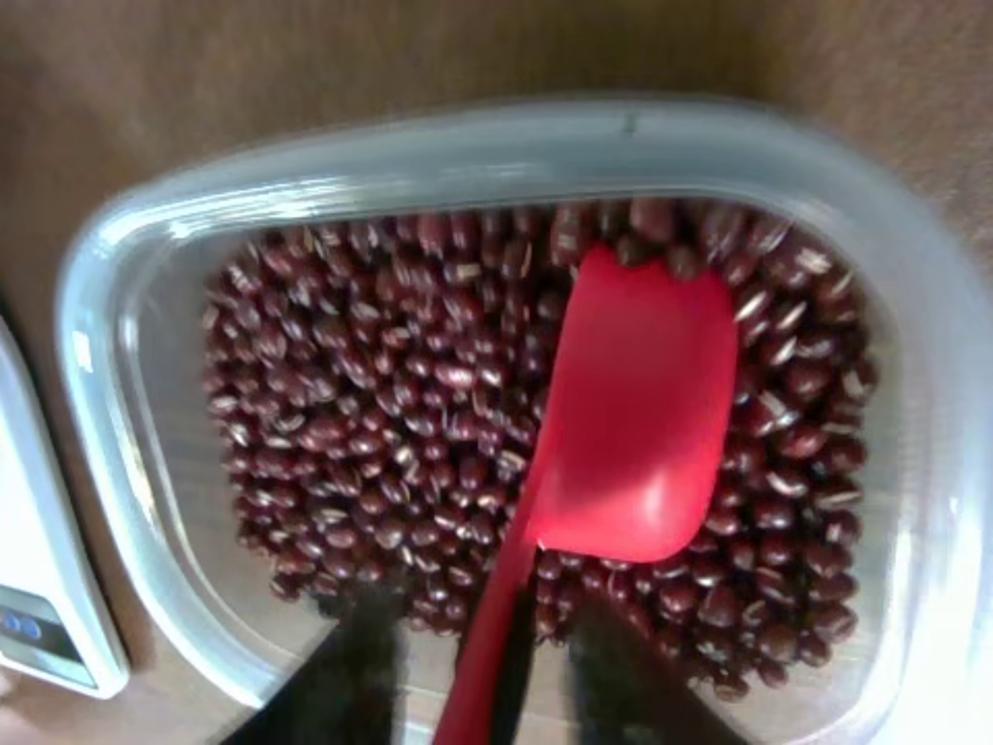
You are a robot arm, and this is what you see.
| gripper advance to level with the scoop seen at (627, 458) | 0.9 in. |
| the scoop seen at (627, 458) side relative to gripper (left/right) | Right. |
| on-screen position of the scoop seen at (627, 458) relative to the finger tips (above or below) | Above. |
